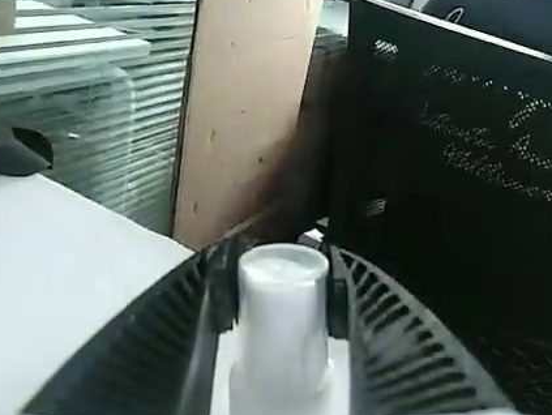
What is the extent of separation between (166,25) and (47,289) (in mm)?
691

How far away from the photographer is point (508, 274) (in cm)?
56.9

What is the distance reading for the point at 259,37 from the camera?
116.8 centimetres

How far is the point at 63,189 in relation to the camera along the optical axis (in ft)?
1.812

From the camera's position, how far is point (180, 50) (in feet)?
3.491

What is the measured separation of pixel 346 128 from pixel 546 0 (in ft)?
0.909

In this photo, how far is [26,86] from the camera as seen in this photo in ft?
2.764

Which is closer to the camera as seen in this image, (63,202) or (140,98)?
(63,202)

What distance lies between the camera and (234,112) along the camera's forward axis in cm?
120.9

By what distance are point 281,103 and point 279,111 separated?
2.0cm

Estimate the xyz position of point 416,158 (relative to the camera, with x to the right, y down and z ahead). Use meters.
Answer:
(0.136, -0.047, 0.560)

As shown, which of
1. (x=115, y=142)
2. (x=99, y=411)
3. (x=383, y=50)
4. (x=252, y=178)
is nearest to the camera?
(x=99, y=411)

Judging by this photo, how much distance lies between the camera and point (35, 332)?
1.289ft

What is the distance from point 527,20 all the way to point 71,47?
0.635m

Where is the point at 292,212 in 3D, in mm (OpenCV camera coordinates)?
(49, 13, 1687)

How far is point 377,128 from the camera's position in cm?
56.5

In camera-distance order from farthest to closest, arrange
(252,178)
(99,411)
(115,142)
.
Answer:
(252,178), (115,142), (99,411)

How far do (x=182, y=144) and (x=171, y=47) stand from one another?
17.8cm

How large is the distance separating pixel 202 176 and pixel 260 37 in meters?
0.306

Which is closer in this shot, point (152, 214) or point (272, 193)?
point (152, 214)

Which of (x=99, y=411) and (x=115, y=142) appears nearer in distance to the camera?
(x=99, y=411)

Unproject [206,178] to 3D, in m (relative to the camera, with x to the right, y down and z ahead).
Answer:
(-0.143, -0.061, 1.220)

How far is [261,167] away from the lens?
1421mm
